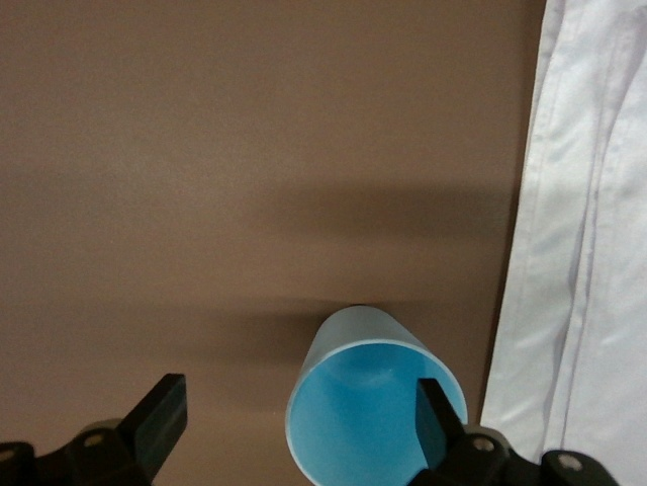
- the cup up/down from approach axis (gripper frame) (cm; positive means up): -3.8
